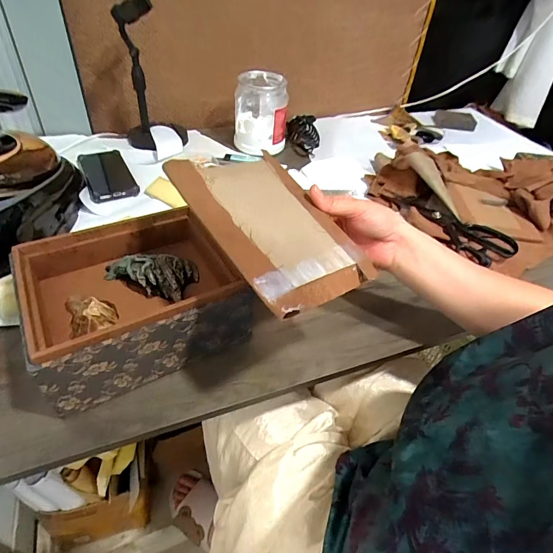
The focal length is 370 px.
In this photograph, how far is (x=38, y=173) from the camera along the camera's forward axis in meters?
0.54

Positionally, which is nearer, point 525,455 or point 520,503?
point 520,503

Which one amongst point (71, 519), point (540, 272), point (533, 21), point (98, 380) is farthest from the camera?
point (533, 21)

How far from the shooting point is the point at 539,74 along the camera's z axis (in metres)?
1.11

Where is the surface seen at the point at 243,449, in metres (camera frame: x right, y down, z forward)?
(-0.042, 0.225, 0.481)

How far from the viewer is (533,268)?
606 millimetres

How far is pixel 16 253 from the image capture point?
1.309ft

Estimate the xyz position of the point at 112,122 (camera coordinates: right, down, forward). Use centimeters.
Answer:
(-39.4, -37.0, 89.0)

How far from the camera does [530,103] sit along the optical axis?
3.786ft

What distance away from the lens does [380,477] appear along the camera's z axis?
366 millimetres

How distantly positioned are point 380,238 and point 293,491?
30.8 cm

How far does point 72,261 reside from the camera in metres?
0.44

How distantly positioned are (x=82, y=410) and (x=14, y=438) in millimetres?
61

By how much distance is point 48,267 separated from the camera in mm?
422

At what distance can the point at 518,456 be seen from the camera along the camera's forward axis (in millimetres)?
222

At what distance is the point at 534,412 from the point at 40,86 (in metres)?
0.95

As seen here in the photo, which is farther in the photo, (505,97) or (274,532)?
(505,97)

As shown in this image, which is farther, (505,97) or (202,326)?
(505,97)

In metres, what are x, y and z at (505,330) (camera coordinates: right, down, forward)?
(0.210, 0.049, 0.339)

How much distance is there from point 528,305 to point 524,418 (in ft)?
0.72

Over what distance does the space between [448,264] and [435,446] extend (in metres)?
0.22

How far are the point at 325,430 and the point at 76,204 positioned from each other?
1.704ft

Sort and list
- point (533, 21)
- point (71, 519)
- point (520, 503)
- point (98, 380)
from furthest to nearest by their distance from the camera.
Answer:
1. point (533, 21)
2. point (71, 519)
3. point (98, 380)
4. point (520, 503)
